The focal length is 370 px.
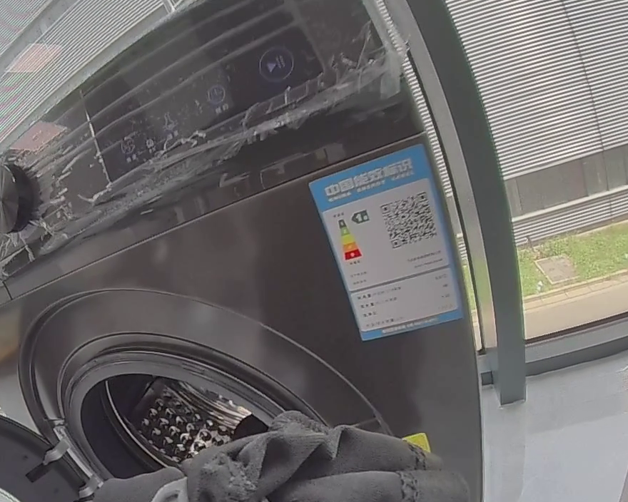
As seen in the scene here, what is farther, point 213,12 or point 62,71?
point 62,71

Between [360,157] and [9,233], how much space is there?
28.1 centimetres

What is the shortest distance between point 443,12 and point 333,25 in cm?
57.5

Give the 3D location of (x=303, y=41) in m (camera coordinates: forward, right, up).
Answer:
(0.186, -0.001, 0.110)

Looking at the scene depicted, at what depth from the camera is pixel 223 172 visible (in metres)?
0.216

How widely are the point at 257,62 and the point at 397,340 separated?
0.624 feet

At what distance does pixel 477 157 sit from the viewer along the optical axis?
69.3 centimetres

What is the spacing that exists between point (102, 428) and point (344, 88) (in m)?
0.485

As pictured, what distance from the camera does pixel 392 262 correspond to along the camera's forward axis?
0.753 feet

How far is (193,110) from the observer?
20.2cm

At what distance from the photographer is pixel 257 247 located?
23.5cm

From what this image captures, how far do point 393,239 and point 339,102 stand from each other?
83 mm

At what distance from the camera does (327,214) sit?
223mm

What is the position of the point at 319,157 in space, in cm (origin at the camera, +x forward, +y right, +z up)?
(21.2, 0.4, 5.2)

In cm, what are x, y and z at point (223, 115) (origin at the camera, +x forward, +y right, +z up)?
(20.0, -4.7, 7.7)

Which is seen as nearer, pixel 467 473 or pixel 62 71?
pixel 467 473

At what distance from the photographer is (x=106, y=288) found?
263 millimetres

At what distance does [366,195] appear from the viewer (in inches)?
8.54

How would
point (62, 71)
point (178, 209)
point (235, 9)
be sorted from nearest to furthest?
point (235, 9), point (178, 209), point (62, 71)

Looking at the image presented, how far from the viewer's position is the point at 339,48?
18.4 centimetres

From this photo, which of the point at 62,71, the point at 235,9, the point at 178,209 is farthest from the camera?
the point at 62,71

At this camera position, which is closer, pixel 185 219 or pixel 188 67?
pixel 188 67

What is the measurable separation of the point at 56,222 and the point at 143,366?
0.490 feet
